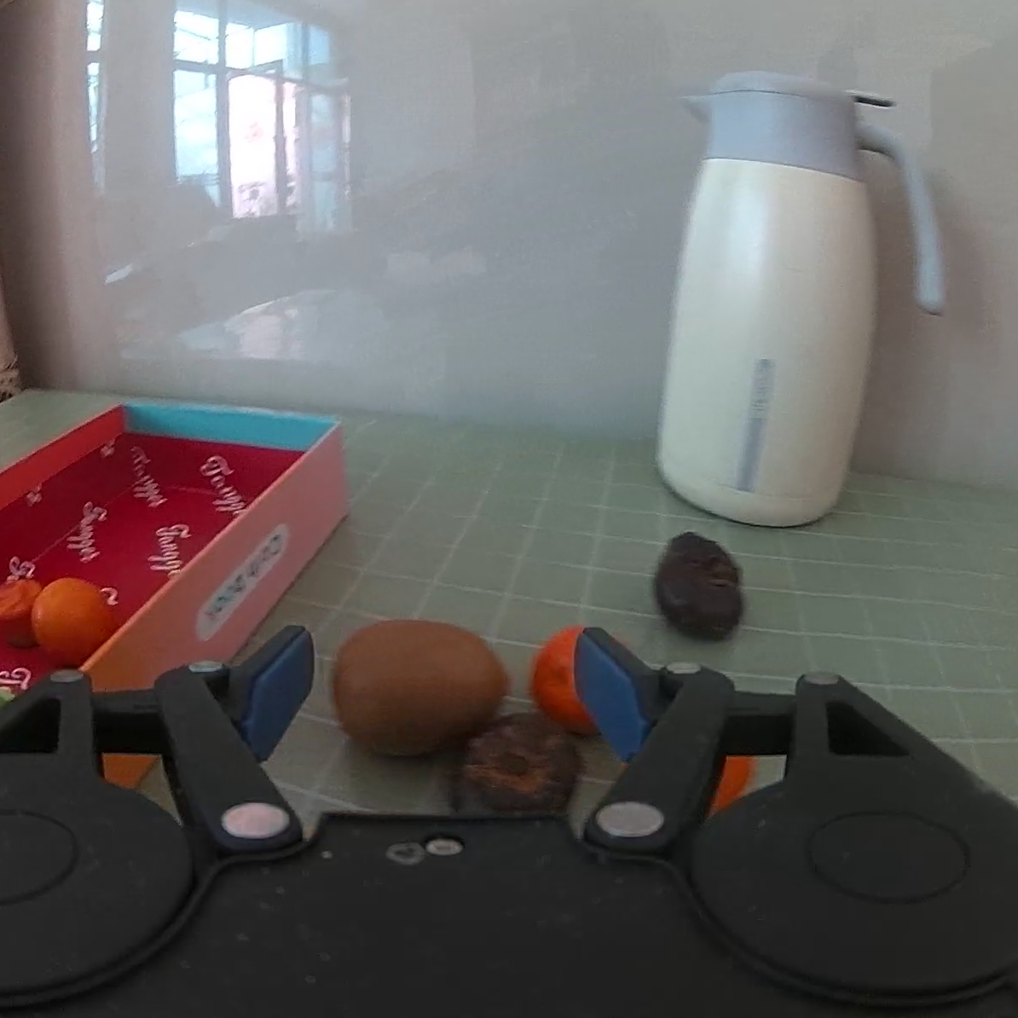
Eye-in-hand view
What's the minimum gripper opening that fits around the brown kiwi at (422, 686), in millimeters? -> The physical width of the brown kiwi at (422, 686) comes out to 62 mm.
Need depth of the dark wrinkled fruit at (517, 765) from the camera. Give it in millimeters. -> The distance between the lens and the dark wrinkled fruit at (517, 765) is 182 mm.
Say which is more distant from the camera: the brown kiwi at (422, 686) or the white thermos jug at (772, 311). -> Of the two, the brown kiwi at (422, 686) and the white thermos jug at (772, 311), the farther is the white thermos jug.
